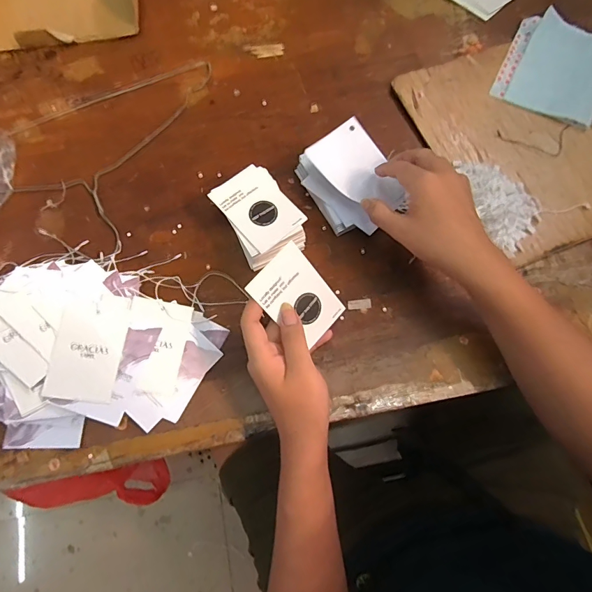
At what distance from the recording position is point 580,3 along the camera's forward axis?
53.9 centimetres

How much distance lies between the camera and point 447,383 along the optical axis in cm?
38.4

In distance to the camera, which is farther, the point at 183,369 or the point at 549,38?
the point at 549,38

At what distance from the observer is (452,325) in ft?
1.329

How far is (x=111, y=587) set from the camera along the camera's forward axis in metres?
0.941

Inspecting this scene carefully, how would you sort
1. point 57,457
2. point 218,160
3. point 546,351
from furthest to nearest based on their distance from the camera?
point 218,160 → point 57,457 → point 546,351

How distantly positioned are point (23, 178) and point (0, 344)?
0.215 metres

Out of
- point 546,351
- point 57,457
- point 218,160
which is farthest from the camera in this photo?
point 218,160

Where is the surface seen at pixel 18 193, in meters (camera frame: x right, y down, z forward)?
(-0.323, -0.120, 0.453)

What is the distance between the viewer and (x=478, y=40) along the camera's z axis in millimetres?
521

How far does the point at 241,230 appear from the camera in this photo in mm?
394

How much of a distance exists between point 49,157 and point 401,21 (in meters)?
0.490

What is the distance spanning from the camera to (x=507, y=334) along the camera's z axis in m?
0.336

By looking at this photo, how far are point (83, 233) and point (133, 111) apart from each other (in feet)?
0.563

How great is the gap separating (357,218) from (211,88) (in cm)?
27.1

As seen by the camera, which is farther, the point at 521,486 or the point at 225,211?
the point at 521,486

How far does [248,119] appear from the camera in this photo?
49.0cm

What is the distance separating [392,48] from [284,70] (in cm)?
14.8

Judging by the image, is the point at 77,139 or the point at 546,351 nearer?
the point at 546,351

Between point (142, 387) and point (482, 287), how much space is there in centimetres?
32.2

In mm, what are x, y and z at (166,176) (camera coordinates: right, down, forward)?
(-154, -142, 463)

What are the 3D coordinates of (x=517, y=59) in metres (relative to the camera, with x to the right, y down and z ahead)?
(0.286, -0.305, 0.502)

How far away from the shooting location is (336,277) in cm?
42.2
